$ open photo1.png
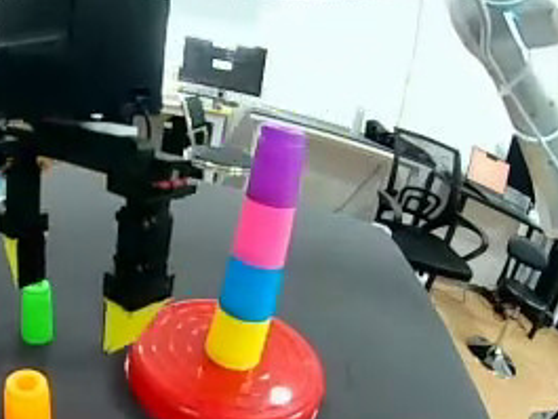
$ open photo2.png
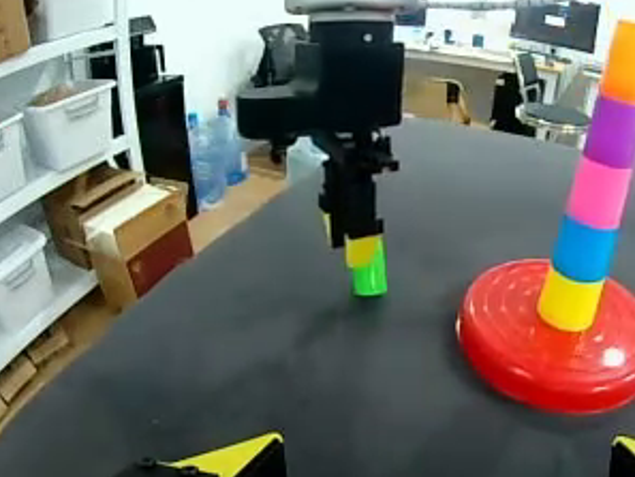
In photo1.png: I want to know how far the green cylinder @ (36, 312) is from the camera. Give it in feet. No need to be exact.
1 foot
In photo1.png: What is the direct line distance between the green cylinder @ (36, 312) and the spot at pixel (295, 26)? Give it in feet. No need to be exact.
10 feet
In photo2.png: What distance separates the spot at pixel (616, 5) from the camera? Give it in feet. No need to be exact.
7 feet
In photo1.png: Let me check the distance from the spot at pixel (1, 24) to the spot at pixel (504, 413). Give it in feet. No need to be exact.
8 feet
